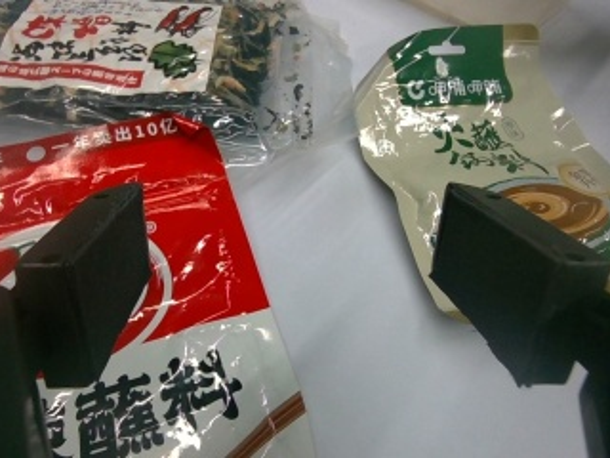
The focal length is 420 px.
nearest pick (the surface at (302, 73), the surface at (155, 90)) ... surface at (155, 90)
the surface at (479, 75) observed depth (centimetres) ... 25.7
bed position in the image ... can't see any bed
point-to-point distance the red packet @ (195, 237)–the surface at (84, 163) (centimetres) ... 5.9
